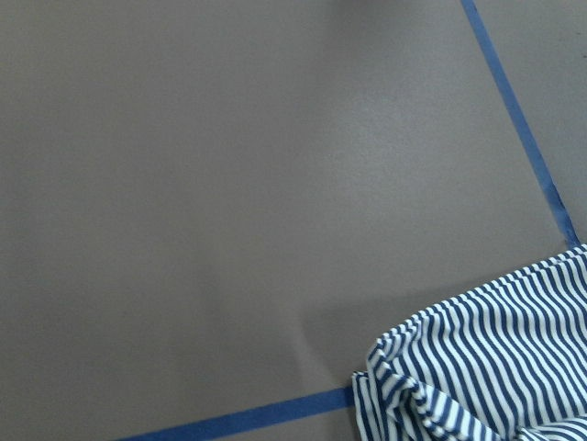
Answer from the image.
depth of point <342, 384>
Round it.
About 0.22 m
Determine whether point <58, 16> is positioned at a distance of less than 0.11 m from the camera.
No
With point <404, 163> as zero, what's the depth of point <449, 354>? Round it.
About -0.04 m
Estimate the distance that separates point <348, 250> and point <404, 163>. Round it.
About 0.07 m
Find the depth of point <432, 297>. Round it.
About 0.24 m
